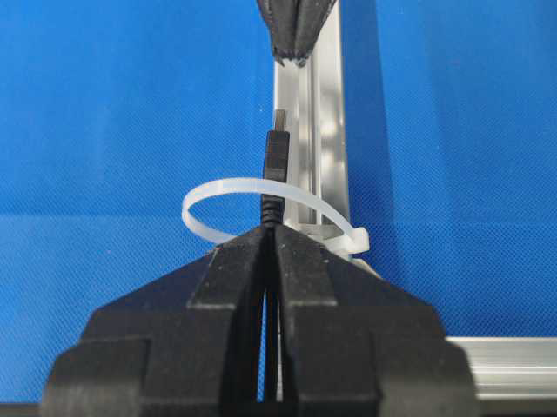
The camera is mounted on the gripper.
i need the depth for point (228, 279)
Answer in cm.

9.8 centimetres

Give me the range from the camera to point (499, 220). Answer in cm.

23.6 centimetres

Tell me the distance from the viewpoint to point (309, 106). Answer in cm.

23.5 centimetres

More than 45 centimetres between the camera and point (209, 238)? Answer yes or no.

No

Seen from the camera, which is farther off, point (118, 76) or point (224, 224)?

Point (118, 76)

